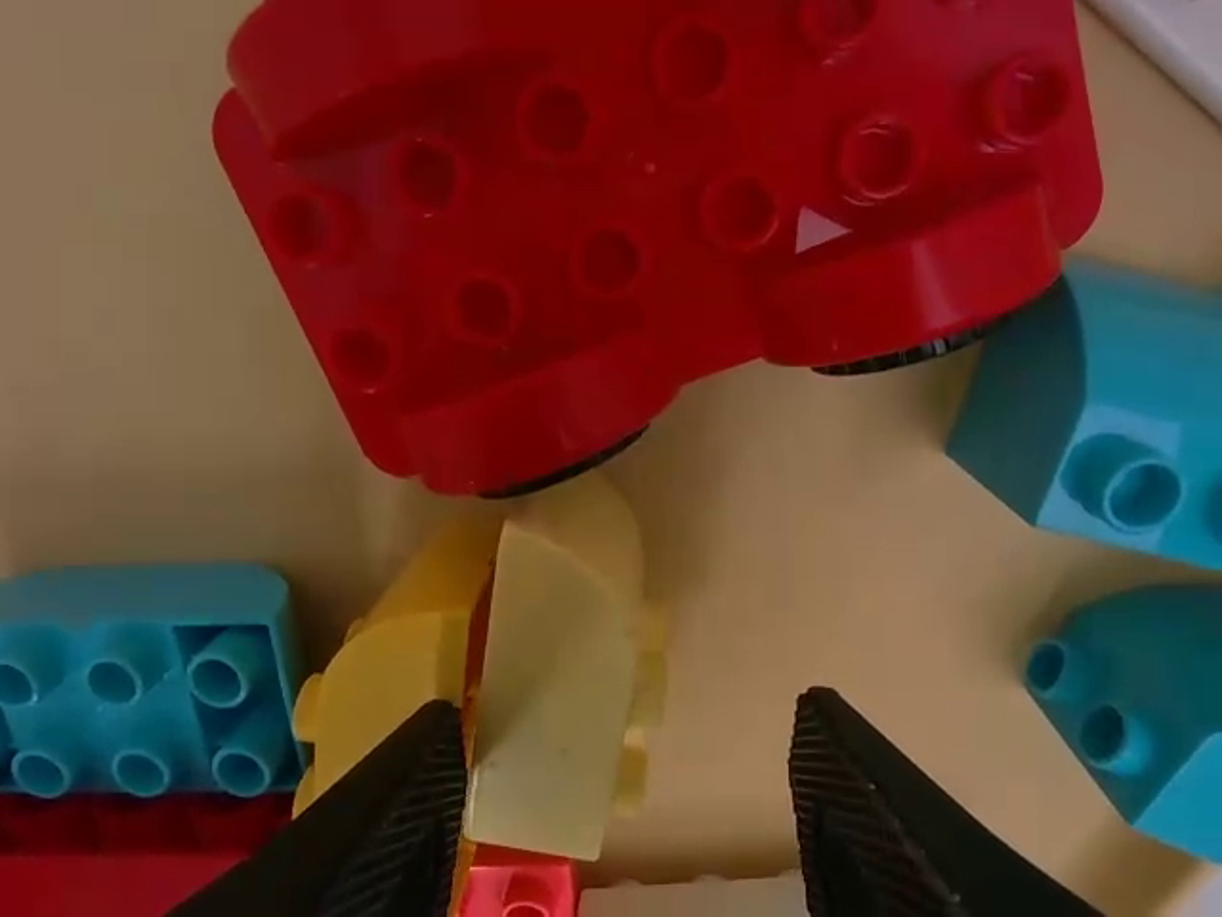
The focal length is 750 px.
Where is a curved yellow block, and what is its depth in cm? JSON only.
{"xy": [575, 663], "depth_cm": 9.6}
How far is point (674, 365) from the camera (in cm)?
9.1
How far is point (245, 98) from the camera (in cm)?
8.4
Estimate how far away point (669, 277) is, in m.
0.088
